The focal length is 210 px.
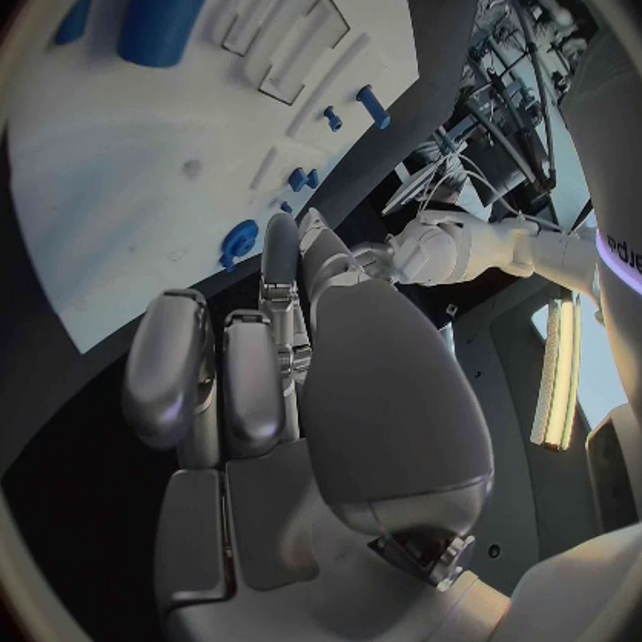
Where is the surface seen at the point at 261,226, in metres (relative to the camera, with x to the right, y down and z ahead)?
(-0.097, -0.123, 0.315)

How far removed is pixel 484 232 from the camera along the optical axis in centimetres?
29.9

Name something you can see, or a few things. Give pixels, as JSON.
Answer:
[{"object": "cylinder", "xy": [175, 9]}]

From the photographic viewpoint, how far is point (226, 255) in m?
0.280

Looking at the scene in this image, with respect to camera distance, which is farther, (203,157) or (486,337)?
(486,337)

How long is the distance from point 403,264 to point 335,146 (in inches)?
7.08

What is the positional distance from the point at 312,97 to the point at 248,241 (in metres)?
0.180

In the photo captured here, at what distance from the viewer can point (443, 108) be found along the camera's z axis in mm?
353

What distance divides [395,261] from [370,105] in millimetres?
199

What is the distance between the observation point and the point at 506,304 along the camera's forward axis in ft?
6.743

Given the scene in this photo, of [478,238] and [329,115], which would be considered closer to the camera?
[329,115]

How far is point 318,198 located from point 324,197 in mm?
24

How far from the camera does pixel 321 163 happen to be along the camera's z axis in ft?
0.888

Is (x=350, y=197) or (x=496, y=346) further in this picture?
(x=496, y=346)

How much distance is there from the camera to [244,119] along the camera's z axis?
127mm

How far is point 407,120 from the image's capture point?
0.322 meters

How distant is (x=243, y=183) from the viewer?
0.197 meters

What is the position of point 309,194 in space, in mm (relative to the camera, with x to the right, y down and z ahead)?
(-22, -184, 347)
